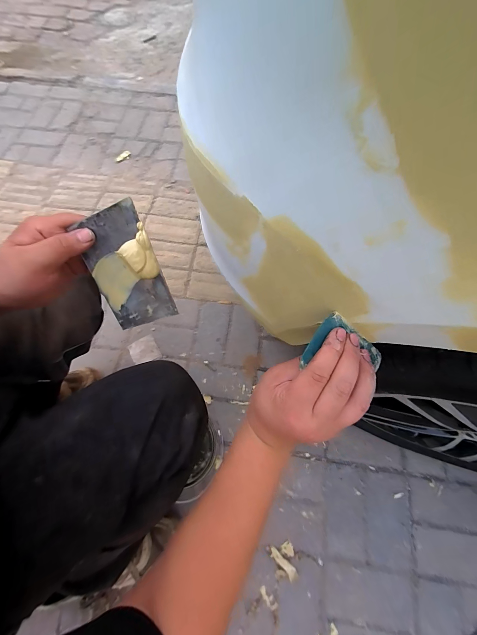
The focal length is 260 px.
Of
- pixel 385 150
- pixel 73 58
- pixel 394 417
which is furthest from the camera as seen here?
pixel 73 58

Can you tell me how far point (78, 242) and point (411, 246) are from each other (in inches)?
11.40

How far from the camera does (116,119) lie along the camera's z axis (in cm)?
119.7

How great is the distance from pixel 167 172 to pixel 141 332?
694mm

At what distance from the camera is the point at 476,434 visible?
0.429m

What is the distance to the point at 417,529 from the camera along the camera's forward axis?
60.0cm

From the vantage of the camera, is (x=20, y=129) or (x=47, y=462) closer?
(x=47, y=462)

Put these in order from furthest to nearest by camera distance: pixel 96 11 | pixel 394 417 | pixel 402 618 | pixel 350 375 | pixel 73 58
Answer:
pixel 96 11
pixel 73 58
pixel 402 618
pixel 394 417
pixel 350 375

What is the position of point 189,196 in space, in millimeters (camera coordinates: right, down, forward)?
(-189, -471, 1007)

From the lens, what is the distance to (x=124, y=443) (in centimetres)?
31.7

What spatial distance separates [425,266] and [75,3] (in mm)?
2636

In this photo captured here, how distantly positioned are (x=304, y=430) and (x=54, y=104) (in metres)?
1.751

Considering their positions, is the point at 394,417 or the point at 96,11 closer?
the point at 394,417

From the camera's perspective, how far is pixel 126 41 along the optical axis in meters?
1.470

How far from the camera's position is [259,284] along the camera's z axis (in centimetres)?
32.0

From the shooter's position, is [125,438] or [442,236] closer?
[442,236]

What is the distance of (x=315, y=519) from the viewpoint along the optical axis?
24.04 inches

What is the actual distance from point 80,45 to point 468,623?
8.980 ft

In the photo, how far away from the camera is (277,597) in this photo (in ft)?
1.828

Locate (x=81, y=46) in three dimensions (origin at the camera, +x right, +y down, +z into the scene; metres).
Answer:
(-0.878, -1.517, 1.448)

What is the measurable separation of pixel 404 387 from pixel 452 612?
2.103 ft

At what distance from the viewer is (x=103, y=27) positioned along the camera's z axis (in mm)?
1537

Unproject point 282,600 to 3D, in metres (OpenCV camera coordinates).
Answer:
(0.095, 0.613, 0.562)
